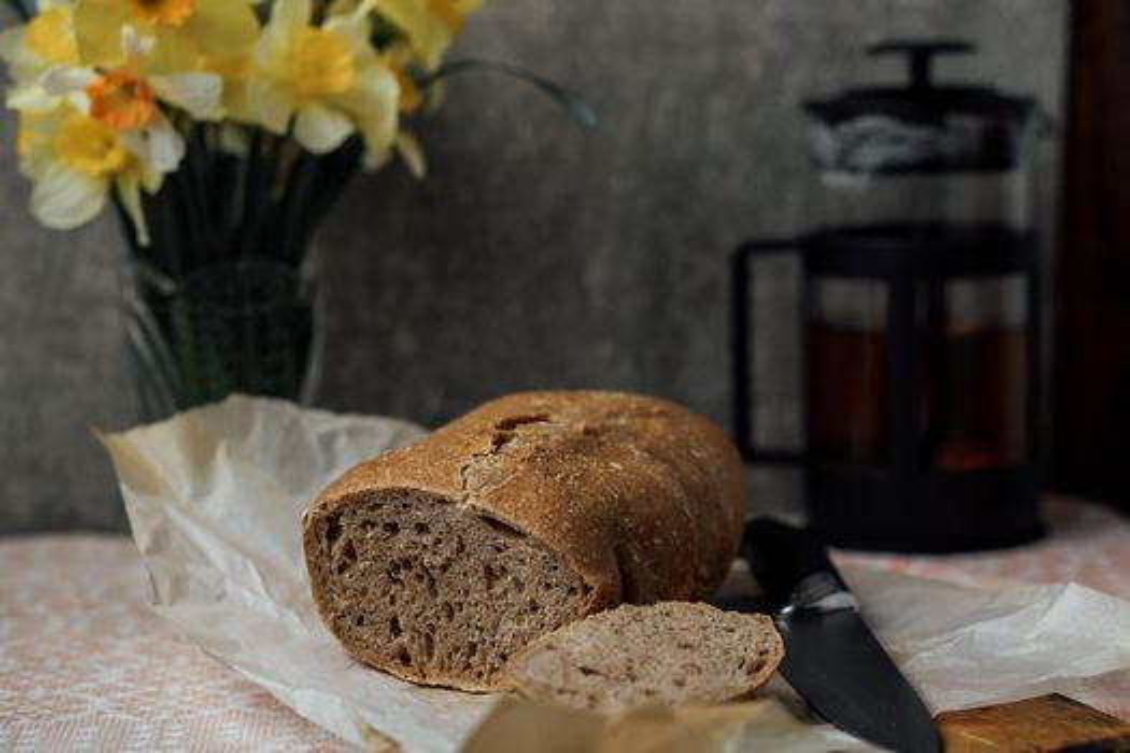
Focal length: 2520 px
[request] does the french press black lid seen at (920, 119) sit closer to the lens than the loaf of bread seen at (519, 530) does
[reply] no
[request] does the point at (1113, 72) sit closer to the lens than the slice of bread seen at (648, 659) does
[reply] no
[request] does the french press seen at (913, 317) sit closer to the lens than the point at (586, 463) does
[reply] no
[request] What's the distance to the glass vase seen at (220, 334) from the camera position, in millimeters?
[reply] Maybe 1018 mm.
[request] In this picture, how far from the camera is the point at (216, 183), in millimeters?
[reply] Depth: 1018 mm.
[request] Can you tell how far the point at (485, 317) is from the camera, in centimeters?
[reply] That's 114.6 cm.
